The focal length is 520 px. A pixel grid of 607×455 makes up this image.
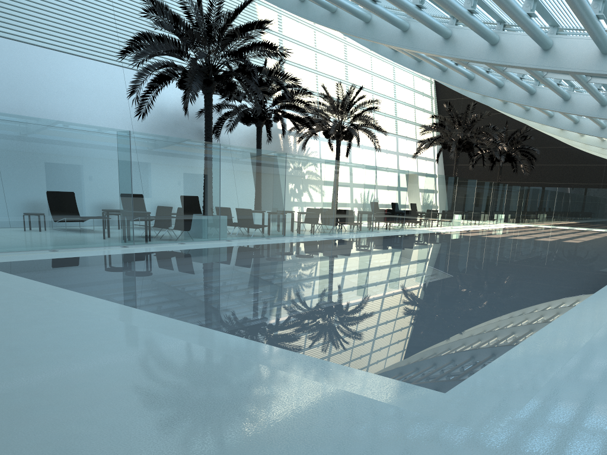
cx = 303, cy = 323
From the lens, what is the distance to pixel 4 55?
15.9m

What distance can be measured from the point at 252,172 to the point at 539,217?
28363 mm

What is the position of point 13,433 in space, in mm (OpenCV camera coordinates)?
(-1634, 619, 2911)

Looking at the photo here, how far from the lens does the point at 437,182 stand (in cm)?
2551

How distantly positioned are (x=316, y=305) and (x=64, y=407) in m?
4.05

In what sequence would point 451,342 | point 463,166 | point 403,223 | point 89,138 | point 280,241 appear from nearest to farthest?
point 451,342, point 89,138, point 280,241, point 403,223, point 463,166

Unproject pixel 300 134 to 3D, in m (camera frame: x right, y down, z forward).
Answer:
(-0.13, -9.09, 24.78)

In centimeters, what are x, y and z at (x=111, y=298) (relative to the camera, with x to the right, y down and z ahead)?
(-251, -33, 675)

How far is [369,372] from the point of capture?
14.1 ft

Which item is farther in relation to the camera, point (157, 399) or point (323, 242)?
point (323, 242)

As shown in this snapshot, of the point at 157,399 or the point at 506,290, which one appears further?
the point at 506,290

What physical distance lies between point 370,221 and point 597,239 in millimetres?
11683

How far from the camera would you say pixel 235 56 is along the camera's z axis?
45.3 feet

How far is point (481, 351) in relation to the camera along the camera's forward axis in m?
5.08

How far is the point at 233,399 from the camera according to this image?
352 cm

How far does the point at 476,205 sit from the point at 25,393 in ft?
99.0

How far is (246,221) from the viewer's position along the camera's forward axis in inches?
611

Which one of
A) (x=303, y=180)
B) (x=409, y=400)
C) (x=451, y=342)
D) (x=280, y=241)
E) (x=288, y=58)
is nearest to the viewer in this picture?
(x=409, y=400)

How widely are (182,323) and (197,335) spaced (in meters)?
0.55

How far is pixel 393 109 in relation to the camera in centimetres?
3541

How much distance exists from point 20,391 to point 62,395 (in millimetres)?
299

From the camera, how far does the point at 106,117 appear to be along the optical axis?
18.6 meters

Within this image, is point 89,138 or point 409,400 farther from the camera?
point 89,138
